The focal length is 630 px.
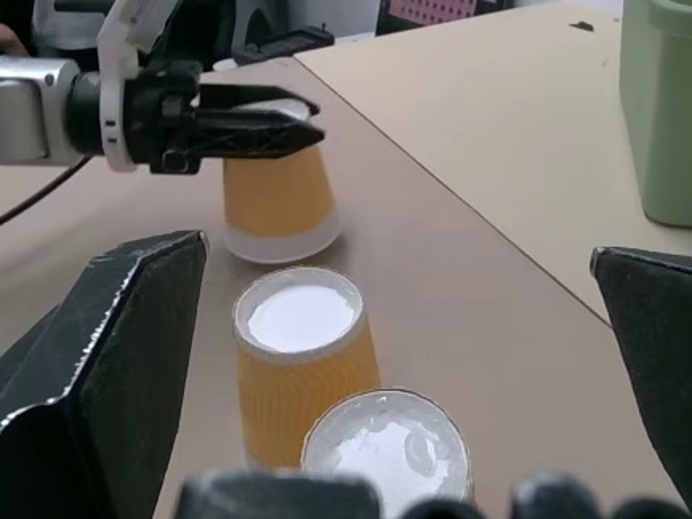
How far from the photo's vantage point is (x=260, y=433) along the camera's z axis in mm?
253

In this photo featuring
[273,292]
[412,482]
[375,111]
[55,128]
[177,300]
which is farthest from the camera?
[375,111]

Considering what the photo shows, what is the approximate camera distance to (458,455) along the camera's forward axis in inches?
7.82

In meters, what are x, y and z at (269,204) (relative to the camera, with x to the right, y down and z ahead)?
(-0.046, -0.034, 0.385)

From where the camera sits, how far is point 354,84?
2.239 ft

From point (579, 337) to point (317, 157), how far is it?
187 millimetres

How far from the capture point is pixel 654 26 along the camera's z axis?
0.340 m

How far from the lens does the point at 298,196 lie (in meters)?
0.389

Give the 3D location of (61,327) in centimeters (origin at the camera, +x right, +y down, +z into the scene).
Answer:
(-2.9, 0.7, 6.5)

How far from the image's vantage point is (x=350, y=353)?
0.248 meters

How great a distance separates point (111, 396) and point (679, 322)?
6.7 cm

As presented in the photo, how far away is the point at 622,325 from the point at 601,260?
0.011m

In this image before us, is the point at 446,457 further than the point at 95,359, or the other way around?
the point at 446,457

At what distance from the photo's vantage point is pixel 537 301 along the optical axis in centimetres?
37.3

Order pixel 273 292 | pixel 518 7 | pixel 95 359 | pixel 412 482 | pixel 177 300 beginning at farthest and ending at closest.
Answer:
pixel 518 7, pixel 273 292, pixel 412 482, pixel 177 300, pixel 95 359

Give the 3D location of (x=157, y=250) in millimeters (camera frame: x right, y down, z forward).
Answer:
(-24, -1, 82)

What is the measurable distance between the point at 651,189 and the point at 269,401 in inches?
11.34

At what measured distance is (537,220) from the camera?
17.39 inches

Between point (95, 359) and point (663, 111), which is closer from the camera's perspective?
point (95, 359)

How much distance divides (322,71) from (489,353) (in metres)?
0.482

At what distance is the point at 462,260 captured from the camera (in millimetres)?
410

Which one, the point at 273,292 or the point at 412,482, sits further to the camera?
the point at 273,292

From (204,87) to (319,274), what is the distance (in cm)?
17.8
